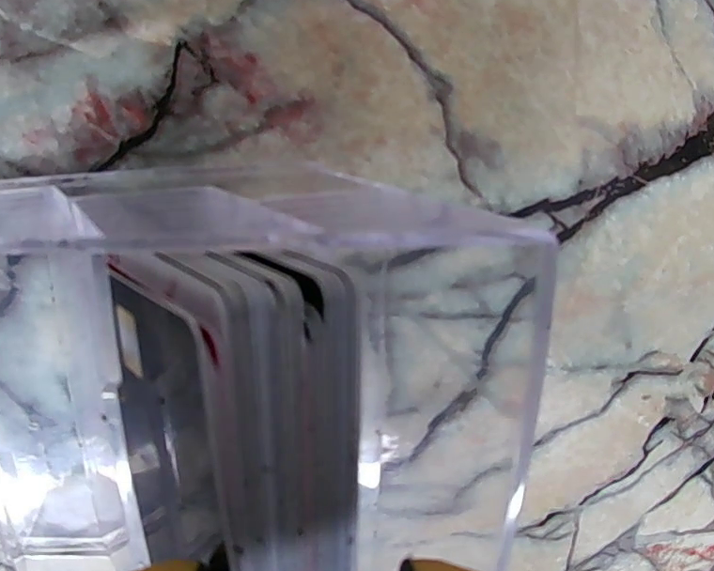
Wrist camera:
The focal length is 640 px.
Prompt: whats closer to the camera the point at (4, 166) or the point at (666, 369)
Response: The point at (4, 166)

Prompt: The point at (666, 369) to the point at (665, 236), how far? Round it.
Response: 2 inches

Prompt: Depth of the point at (553, 128) from the viewer? Round it.
Response: 6 inches

Prompt: Does the point at (507, 279) lie farther from the camera than the point at (686, 538)?
Response: No

